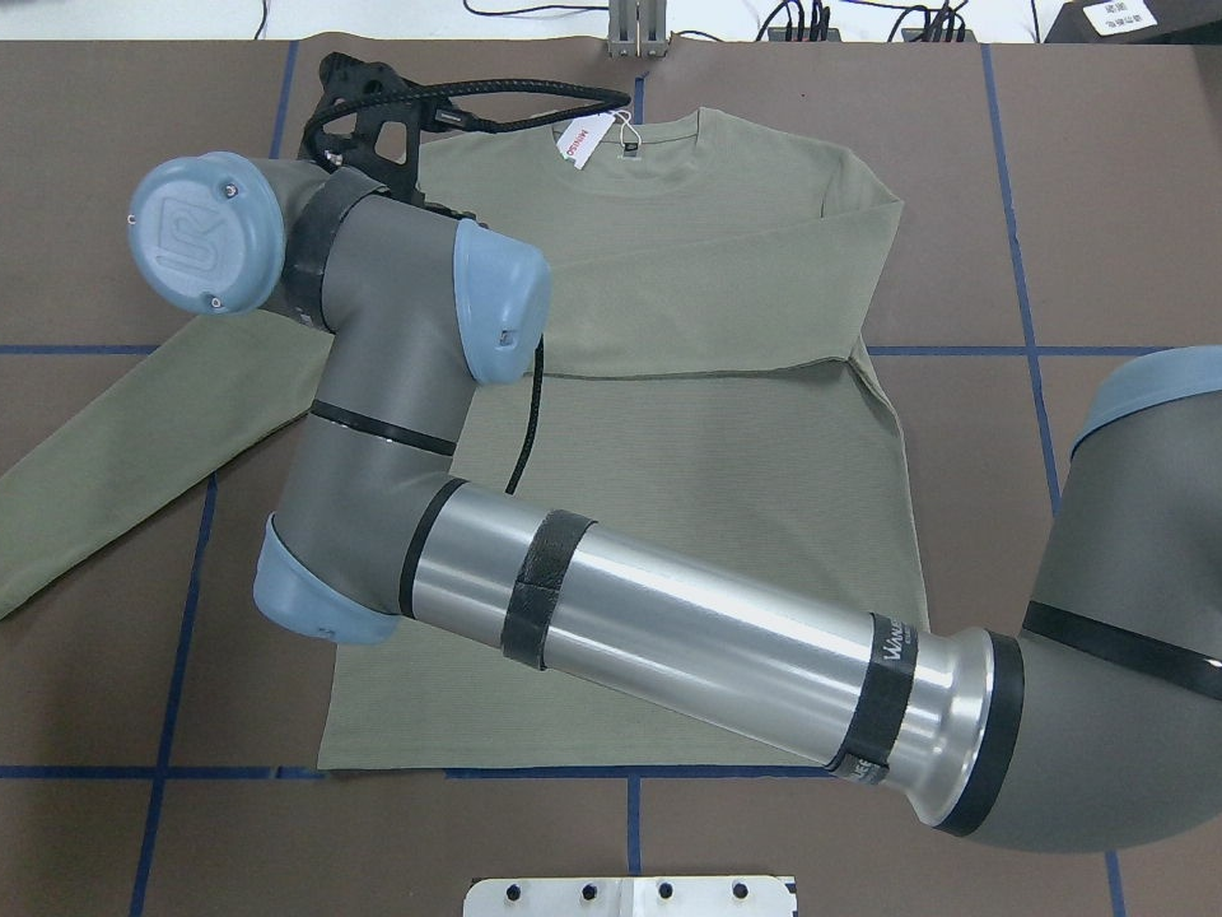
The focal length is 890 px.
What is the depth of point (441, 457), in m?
0.451
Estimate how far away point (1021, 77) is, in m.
1.028
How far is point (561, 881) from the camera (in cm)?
71.4
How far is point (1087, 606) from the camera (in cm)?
39.3
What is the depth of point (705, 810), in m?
0.746
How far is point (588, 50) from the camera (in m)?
1.027
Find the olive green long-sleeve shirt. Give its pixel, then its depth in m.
(709, 367), 0.888 m
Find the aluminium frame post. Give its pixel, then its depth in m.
(638, 28), 0.990 m
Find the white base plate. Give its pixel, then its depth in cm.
(640, 894), 70.4 cm
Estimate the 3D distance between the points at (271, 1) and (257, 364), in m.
0.618
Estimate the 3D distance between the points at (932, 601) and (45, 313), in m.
0.916
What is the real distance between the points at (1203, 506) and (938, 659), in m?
0.127
